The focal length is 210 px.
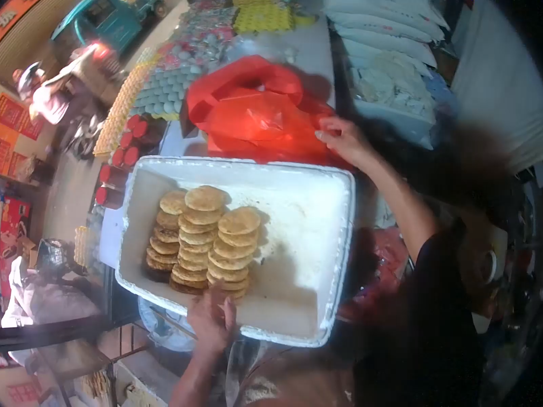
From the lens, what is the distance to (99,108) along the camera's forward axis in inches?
59.16

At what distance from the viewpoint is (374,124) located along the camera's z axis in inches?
33.76

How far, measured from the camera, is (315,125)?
48.7cm

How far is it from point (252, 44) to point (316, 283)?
0.883 metres

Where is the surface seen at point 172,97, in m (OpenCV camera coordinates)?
(-0.355, -0.399, 0.636)

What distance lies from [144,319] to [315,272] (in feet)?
2.749

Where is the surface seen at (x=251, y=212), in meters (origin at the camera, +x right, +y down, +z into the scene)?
(-0.051, 0.023, 0.524)

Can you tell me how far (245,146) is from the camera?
18.85 inches

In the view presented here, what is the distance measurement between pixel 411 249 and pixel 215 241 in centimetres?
42.9

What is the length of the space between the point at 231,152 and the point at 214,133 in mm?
74

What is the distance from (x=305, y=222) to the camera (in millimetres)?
530

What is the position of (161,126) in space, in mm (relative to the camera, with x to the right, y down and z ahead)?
(-408, -295, 668)

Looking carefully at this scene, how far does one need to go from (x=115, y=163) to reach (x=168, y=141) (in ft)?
0.710

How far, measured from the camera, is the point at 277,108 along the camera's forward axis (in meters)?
0.467

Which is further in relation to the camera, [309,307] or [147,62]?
[147,62]

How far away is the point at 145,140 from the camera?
0.602 meters

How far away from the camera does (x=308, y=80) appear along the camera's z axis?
64.8 cm

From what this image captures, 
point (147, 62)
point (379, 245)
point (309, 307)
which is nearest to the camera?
point (309, 307)

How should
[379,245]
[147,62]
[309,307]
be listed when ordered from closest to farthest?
[309,307]
[379,245]
[147,62]

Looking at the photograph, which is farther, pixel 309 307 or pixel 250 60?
pixel 250 60

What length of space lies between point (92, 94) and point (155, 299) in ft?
7.456

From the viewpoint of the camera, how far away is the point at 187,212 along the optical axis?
0.495 metres
